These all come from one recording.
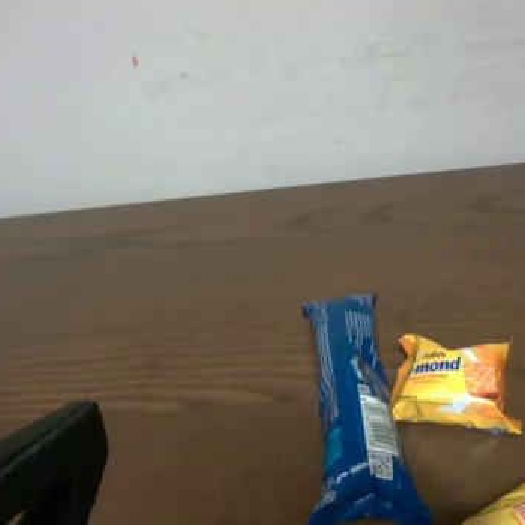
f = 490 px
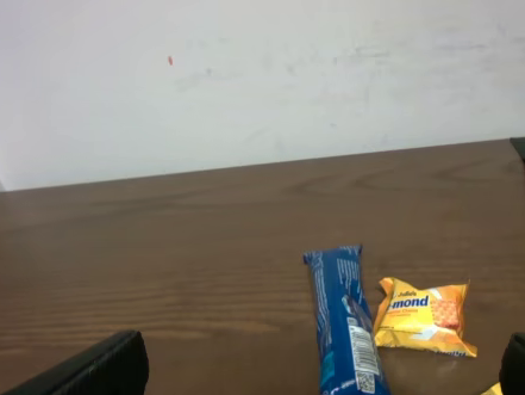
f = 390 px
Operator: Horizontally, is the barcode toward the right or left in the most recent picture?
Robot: Right
